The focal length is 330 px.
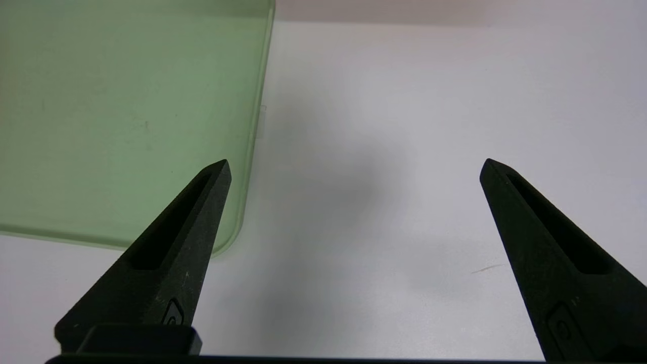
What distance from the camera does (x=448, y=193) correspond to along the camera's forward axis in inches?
10.49

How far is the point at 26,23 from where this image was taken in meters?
0.34

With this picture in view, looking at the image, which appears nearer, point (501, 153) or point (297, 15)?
point (501, 153)

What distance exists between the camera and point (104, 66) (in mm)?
319

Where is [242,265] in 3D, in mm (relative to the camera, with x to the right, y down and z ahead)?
(-70, 68, 273)

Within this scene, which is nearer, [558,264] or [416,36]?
[558,264]

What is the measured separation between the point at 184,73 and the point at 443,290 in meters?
0.30

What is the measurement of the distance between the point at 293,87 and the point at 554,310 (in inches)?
10.38

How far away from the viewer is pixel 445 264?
0.843 feet

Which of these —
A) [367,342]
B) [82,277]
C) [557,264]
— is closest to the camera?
[557,264]

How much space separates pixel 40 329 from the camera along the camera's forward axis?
0.924 ft

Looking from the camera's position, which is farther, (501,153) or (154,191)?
(154,191)

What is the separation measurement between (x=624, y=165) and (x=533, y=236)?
0.25 m

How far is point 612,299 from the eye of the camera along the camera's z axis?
0.214ft

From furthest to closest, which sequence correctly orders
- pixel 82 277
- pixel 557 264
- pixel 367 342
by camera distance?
pixel 82 277, pixel 367 342, pixel 557 264

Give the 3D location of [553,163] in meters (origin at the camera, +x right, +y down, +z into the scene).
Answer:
(0.183, -0.017, 0.262)

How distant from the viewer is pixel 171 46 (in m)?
0.32

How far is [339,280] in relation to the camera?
26.3cm

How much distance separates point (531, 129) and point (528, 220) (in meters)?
0.22

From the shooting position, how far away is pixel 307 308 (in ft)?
0.86

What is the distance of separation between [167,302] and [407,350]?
0.23 metres

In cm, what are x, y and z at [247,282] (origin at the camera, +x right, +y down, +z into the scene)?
(-6.5, 8.2, 27.0)

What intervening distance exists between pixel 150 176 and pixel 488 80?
309mm
